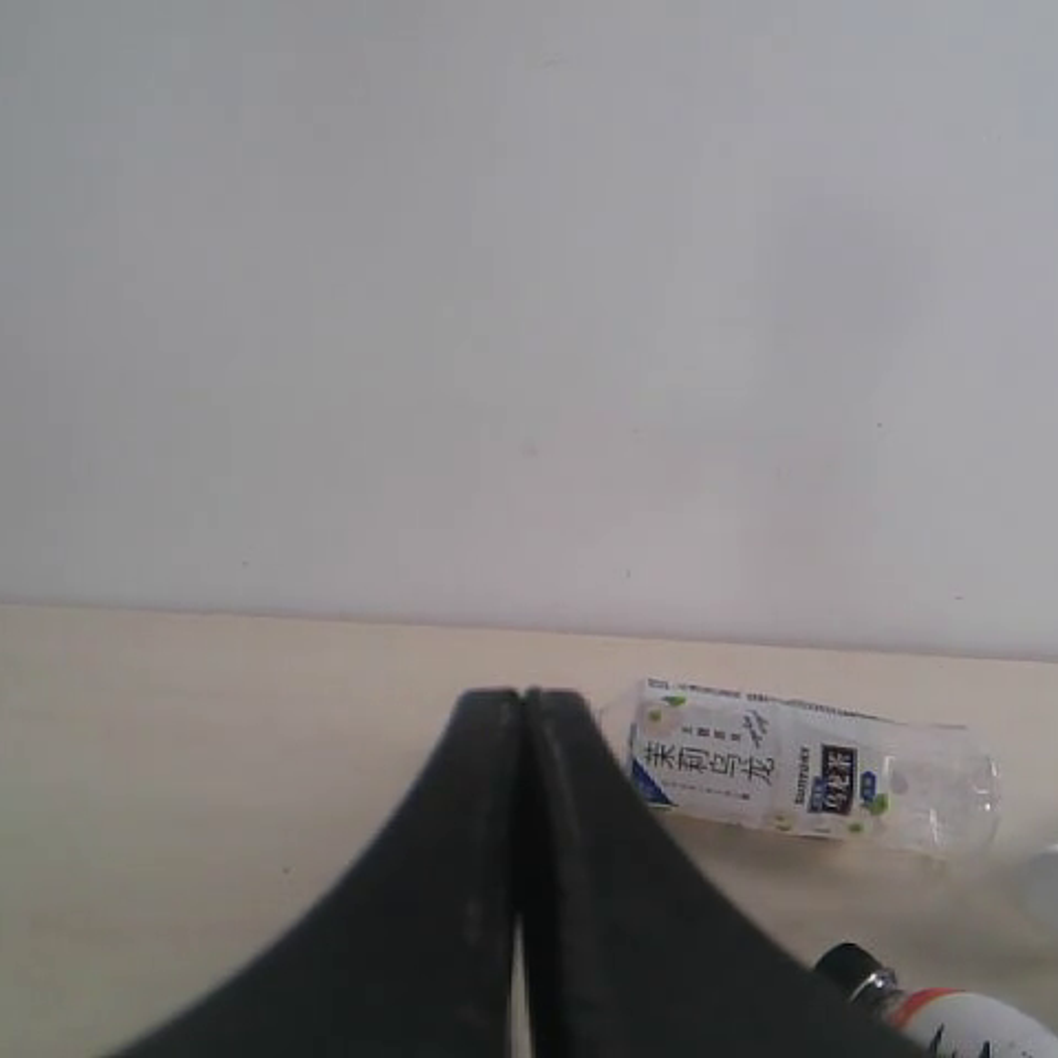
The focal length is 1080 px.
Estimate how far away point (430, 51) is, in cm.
60.9
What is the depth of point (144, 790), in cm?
50.8
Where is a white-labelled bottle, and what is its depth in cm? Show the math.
Position in the image: (812, 779)
Edge pixels: (627, 740), (997, 801)
Span in pixels = sqrt((997 - 627)^2 + (801 - 740)^2) = 375 px
Real span: about 17.8 cm
Depth = focal length * real span / span in pixels = 1080 * 17.8 / 375 = 51.3 cm
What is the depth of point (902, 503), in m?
0.74
